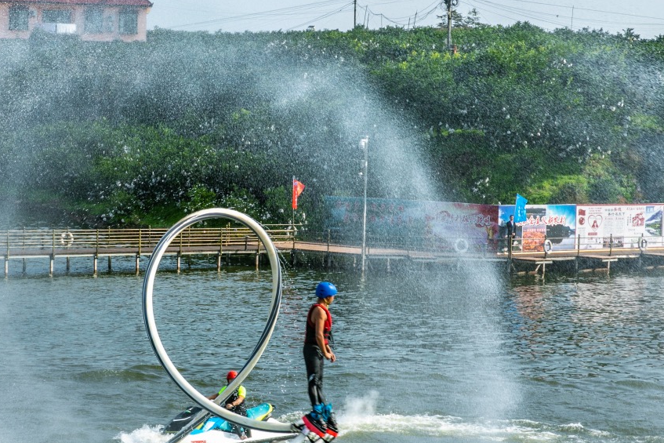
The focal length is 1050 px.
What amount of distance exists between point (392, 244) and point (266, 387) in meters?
36.6

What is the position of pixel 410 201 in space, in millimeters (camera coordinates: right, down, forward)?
(5200, -1303, 71568)

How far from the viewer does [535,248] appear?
71.2 metres

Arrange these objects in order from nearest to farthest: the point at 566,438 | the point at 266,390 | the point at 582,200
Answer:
the point at 566,438
the point at 266,390
the point at 582,200

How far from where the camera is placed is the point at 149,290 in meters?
16.8

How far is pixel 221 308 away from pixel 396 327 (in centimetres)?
942

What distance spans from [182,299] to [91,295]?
491 cm

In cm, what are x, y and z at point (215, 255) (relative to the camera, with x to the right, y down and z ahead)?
(-794, 230, 7123)

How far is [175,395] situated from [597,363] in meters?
16.5

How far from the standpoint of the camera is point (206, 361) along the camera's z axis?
128 ft

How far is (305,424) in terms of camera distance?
63.6 feet

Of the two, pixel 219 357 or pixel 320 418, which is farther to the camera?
pixel 219 357

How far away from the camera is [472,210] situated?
70.1m

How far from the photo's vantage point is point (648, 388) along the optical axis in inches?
1428

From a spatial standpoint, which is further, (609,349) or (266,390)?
(609,349)

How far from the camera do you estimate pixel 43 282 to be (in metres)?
59.2

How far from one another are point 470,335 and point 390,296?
11.2 m

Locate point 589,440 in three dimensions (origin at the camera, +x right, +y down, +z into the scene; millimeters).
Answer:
(6879, 5896, 29115)

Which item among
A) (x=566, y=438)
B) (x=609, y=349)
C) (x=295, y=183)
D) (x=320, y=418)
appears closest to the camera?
(x=320, y=418)

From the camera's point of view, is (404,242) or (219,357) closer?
(219,357)

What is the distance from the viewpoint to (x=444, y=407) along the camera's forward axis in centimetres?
3231

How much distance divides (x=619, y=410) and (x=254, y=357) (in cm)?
1815

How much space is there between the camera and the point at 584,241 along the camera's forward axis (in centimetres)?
7346
